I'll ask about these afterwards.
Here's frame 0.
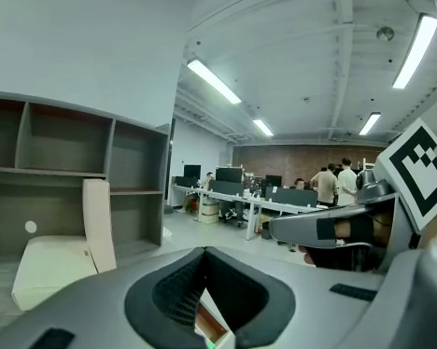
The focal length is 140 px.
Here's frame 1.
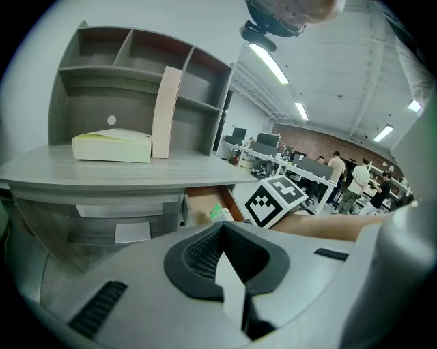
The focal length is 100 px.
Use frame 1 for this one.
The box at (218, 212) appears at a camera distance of 31 centimeters.
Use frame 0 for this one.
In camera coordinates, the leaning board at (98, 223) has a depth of 30 centimeters.
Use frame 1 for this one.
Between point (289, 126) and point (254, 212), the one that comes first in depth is point (254, 212).
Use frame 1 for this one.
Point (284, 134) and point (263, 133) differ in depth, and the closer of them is point (263, 133).
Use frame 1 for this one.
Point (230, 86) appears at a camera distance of 269 centimeters.
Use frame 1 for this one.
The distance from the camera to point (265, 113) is 403 centimeters.
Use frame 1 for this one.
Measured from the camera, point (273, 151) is 217 centimeters away.
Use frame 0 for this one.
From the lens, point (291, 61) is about 165 centimeters away.
